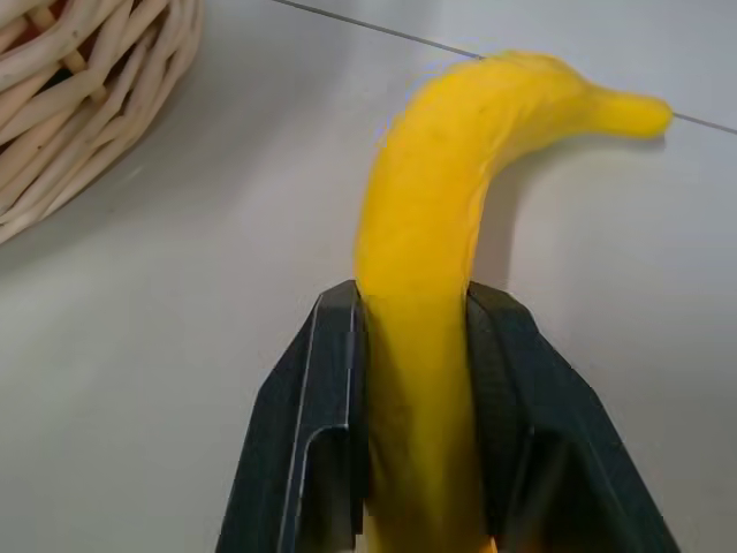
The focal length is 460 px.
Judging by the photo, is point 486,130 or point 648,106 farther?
point 648,106

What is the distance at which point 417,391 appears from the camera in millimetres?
72

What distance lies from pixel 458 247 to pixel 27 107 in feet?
0.313

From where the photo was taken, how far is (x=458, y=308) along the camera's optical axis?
0.260 feet

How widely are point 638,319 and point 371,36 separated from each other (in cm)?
14.0

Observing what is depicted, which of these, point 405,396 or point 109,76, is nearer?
point 405,396

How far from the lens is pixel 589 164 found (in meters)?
0.139

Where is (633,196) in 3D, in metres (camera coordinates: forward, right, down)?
(0.134, 0.081, -0.024)

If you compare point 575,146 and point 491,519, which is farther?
point 575,146

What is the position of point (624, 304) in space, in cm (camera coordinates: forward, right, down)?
(11.6, 6.7, 0.7)

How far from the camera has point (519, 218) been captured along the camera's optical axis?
0.415 feet

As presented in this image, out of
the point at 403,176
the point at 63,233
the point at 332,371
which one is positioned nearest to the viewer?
the point at 332,371

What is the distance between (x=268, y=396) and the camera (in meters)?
0.064

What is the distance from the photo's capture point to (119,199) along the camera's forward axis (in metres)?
0.130

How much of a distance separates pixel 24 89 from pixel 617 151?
158mm

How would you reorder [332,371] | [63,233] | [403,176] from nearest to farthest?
[332,371] → [403,176] → [63,233]

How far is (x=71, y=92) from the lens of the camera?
10.3 cm

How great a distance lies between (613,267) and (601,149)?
0.144 feet

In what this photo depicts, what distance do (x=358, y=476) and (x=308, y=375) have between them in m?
0.015

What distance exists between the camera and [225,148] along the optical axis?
0.142 m

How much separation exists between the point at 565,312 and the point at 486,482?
0.061m

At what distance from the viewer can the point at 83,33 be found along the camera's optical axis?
0.097 meters

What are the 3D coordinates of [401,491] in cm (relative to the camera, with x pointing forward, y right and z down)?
(6.8, 0.6, 3.2)
